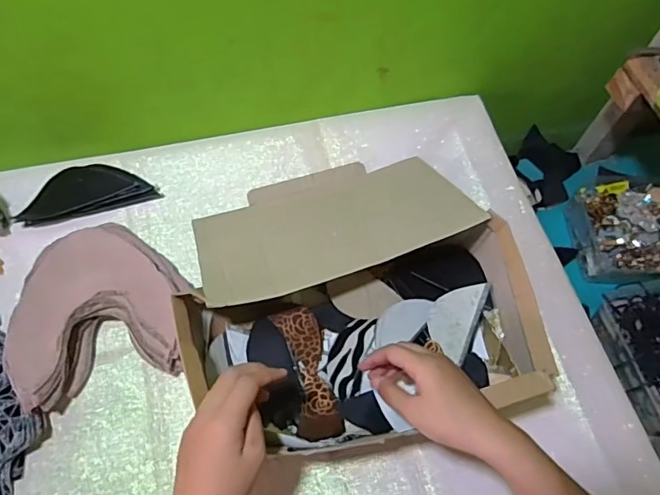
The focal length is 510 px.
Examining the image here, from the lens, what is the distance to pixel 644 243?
0.731 meters

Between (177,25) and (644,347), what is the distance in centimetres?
70.1

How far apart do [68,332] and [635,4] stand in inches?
32.15

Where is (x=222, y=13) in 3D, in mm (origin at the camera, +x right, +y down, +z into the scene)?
(-115, -252, 548)

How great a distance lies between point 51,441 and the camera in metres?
0.528

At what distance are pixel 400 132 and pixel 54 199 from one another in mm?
460

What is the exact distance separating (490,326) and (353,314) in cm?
15.5

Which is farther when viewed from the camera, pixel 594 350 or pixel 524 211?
pixel 524 211

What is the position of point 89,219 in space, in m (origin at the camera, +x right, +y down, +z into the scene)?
(-0.304, -0.035, 0.643)

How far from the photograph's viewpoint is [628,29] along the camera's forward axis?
71.7cm

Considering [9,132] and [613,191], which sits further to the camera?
[613,191]

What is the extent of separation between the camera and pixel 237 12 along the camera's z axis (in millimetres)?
549

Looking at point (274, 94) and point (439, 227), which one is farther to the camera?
point (274, 94)

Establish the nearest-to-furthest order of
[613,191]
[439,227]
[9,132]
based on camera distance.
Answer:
1. [439,227]
2. [9,132]
3. [613,191]

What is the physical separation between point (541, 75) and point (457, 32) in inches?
7.69

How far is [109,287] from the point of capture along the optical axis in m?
0.560

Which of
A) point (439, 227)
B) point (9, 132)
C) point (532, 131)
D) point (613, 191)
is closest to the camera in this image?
point (439, 227)

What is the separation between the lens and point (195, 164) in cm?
68.4

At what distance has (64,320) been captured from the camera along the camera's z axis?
544mm

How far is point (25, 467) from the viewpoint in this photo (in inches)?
20.22

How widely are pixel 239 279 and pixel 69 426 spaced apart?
0.235 m

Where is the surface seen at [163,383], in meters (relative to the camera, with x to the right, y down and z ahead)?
(-0.184, 0.150, 0.563)

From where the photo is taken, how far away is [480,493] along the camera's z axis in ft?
1.683
